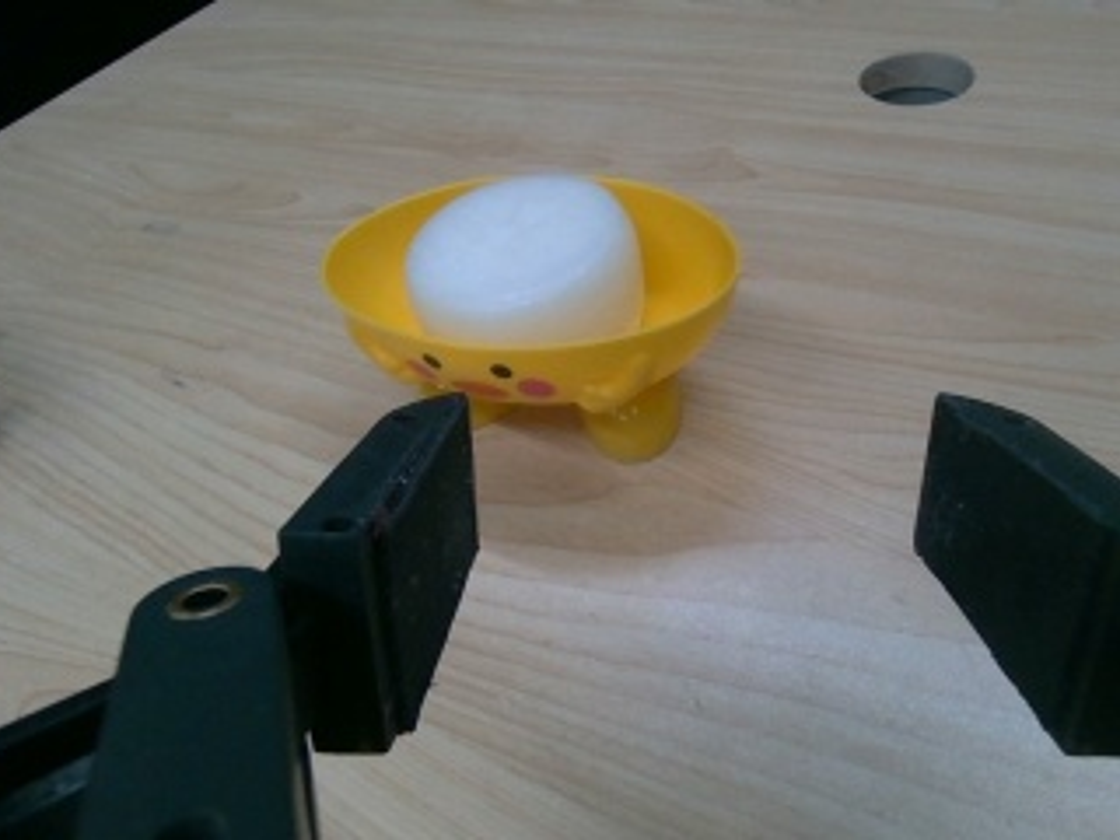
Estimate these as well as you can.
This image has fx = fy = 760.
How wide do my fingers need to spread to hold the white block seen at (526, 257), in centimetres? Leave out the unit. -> 6.3
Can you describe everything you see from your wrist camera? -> A yellow dish with a cartoon face and little feet stands on a light wood-grain tabletop, holding a smooth, rounded white object that may be a bar of soap. Two dark gripper jaws reach in from the lower left and right, held apart. There is a round hole in the tabletop toward the upper right, and the top-left corner of the view is black.
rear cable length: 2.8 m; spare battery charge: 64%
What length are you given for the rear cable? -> The rear cable is given as 2.8 m long.
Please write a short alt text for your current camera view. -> An open robot gripper in front of a yellow cartoon-faced dish holding a rounded white object on a wooden table.
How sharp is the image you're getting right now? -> Somewhat soft and slightly blurry
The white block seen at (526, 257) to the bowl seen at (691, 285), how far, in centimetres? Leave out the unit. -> 4.9
